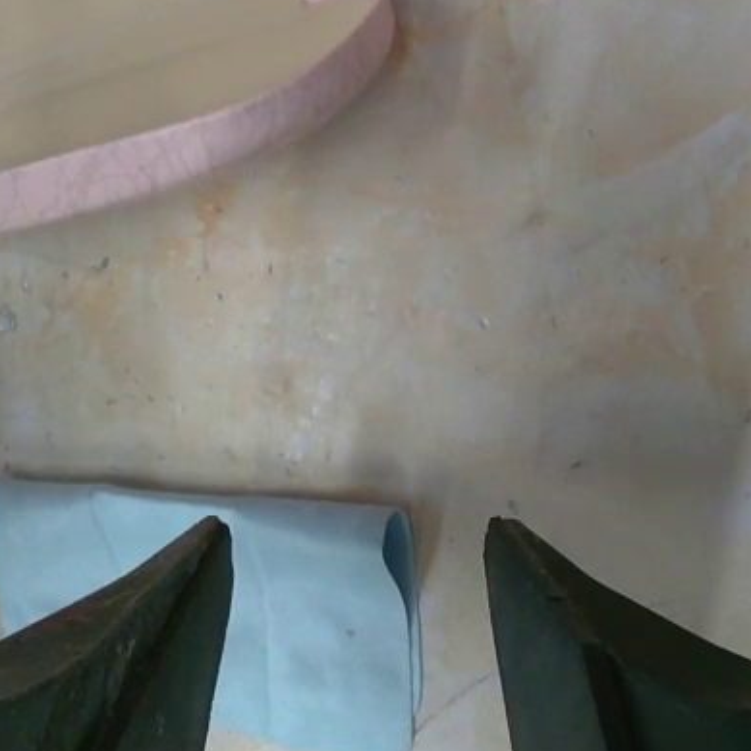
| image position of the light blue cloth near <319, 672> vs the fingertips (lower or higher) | lower |
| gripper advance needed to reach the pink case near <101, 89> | 11cm |
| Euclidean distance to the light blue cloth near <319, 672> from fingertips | 6cm |
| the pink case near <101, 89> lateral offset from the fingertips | 7cm to the left |
